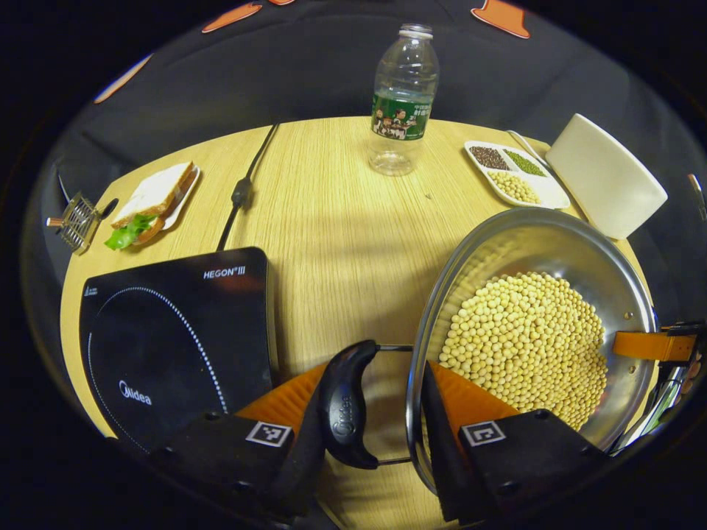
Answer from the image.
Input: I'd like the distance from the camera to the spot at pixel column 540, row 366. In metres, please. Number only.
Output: 0.127
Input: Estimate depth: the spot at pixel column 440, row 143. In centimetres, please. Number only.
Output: 27.3
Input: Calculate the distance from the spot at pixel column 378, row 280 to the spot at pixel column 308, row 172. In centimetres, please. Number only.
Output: 15.5
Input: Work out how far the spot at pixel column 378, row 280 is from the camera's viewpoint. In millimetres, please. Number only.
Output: 165
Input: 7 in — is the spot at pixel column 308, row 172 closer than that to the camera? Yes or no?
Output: No.
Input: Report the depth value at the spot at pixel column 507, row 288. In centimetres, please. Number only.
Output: 16.3
